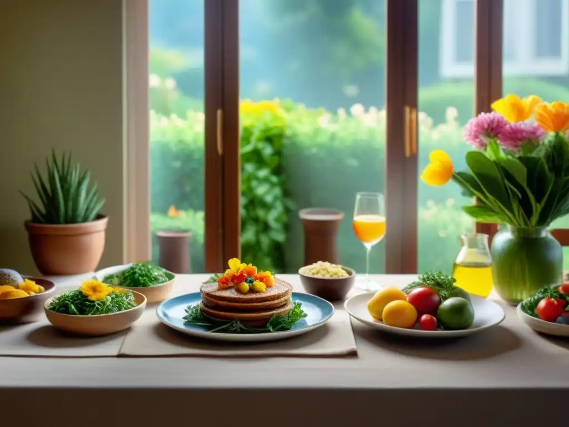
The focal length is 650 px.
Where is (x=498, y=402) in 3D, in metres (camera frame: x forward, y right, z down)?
(1.09, 0.36, 0.32)

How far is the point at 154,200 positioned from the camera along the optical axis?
3.07 m

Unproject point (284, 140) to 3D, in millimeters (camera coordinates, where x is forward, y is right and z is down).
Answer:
(3135, 1, -347)

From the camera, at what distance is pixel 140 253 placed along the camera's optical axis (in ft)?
9.94

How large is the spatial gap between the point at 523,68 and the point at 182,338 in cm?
231

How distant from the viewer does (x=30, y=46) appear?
281 cm

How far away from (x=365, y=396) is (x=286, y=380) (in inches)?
5.4

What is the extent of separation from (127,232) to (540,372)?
2.16 metres

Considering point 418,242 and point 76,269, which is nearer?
point 76,269

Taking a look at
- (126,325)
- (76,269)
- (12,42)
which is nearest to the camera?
(126,325)

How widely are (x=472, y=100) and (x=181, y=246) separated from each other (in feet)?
5.00

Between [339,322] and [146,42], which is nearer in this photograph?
[339,322]

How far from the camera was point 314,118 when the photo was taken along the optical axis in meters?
3.11

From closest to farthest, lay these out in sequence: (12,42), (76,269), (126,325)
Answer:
(126,325) < (76,269) < (12,42)

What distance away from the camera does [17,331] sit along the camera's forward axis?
1395 millimetres

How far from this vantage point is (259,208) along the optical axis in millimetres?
3104

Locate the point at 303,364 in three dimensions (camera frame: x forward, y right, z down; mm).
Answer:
(1205, 35, 278)

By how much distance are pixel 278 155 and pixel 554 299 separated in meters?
1.93

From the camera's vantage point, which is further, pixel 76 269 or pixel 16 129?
pixel 16 129

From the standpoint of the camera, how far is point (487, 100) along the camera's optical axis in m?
3.00

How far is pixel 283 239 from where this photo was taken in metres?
3.16

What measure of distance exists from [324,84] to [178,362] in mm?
2119

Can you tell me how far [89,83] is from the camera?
2846 millimetres
